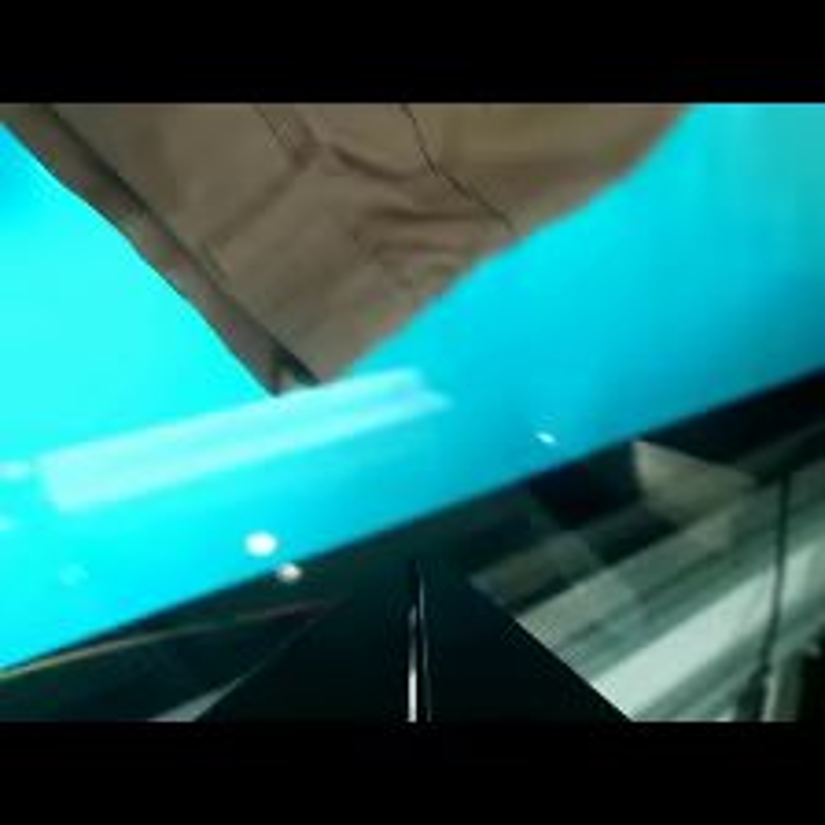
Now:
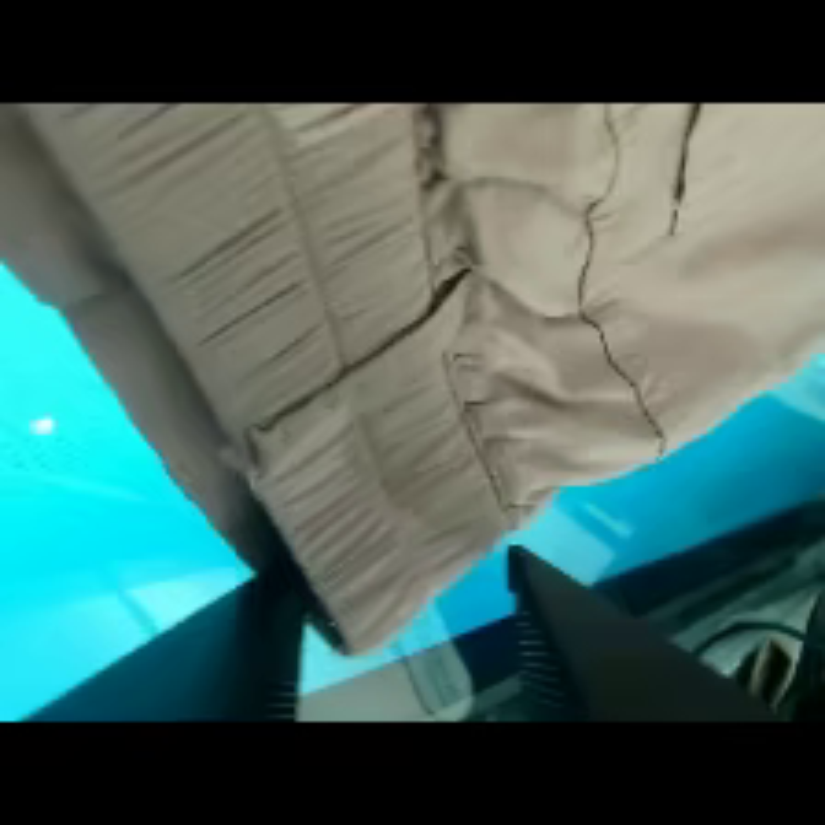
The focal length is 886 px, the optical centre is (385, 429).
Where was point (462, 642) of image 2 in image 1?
[531, 485]
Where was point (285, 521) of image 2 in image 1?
[243, 298]
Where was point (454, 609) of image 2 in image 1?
[507, 453]
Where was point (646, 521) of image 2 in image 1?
[683, 365]
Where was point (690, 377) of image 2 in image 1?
[520, 172]
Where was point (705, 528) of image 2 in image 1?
[764, 368]
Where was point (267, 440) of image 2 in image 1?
[210, 247]
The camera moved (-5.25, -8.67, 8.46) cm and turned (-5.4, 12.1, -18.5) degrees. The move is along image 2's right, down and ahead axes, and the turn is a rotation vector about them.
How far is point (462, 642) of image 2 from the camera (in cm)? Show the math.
Same point in image 1: (531, 485)
Lens distortion: small
Corrected for the turn = (531, 485) rotated by (5.4, -12.1, 18.5) degrees = (334, 415)
Shift in y = 415 - 642 = -227 px
Pixels from centre = 415 - 429 = -14 px
Depth = (focal length * move down - pixels from centre * move ahead) / shift = (886 * (-8.67) - (-14) * 8.46) / (-227) = (-7681.62 - (-118.44)) / (-227) = -7563.18 / (-227) = 33.3 cm
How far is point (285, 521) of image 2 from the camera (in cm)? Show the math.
Same point in image 1: (243, 298)
Lens distortion: small
Corrected for the turn = (243, 298) rotated by (5.4, -12.1, 18.5) degrees = (107, 130)
Shift in y = 130 - 521 = -391 px
Pixels from centre = 130 - 429 = -299 px
Depth = (focal length * move down - pixels from centre * move ahead) / shift = (886 * (-8.67) - (-299) * 8.46) / (-391) = (-7681.62 - (-2529.54)) / (-391) = -5152.08 / (-391) = 13.2 cm
